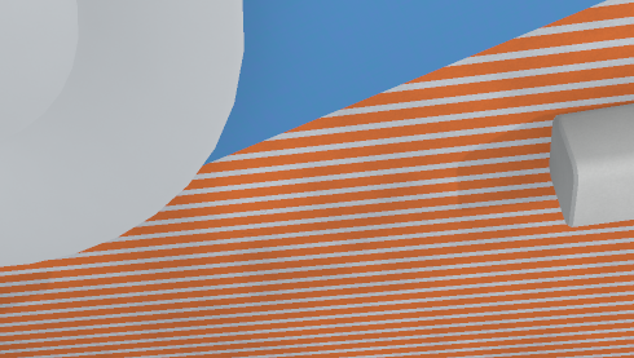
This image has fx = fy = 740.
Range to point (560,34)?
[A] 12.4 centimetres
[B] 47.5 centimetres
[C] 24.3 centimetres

C

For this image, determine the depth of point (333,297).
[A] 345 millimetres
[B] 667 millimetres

A

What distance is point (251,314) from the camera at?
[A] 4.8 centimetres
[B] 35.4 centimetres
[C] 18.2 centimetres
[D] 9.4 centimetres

B

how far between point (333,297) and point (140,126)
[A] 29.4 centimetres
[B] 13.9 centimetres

B

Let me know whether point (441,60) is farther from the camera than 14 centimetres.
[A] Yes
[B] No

A

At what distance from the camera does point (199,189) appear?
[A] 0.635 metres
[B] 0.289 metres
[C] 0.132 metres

B

